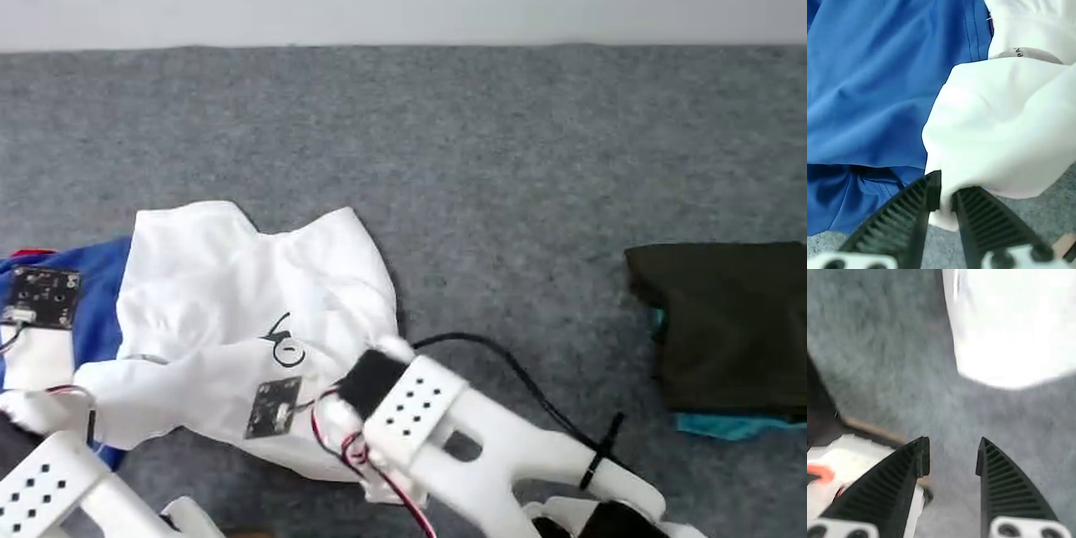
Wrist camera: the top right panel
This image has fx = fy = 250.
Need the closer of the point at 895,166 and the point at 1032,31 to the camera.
The point at 1032,31.
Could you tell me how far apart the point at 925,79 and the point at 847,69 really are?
6.5 cm.
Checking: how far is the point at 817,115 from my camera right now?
20.2 cm.
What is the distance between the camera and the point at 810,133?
19.8 cm.
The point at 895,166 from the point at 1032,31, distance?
14.3 cm.
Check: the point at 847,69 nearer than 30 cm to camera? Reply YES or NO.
YES.
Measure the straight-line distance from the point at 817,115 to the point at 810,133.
1.5 cm.
